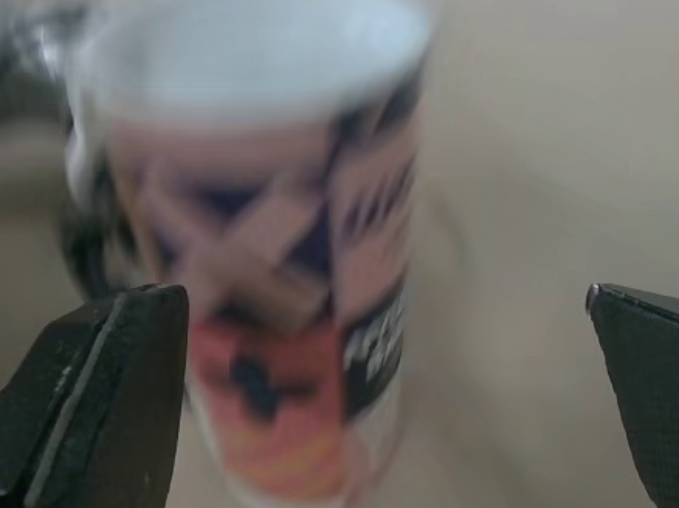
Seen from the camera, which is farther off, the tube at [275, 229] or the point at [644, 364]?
It would be the tube at [275, 229].
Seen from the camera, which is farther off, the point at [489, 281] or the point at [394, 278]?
It would be the point at [489, 281].
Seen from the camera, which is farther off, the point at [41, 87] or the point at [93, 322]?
It would be the point at [41, 87].
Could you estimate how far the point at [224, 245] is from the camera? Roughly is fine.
Approximately 11 cm.
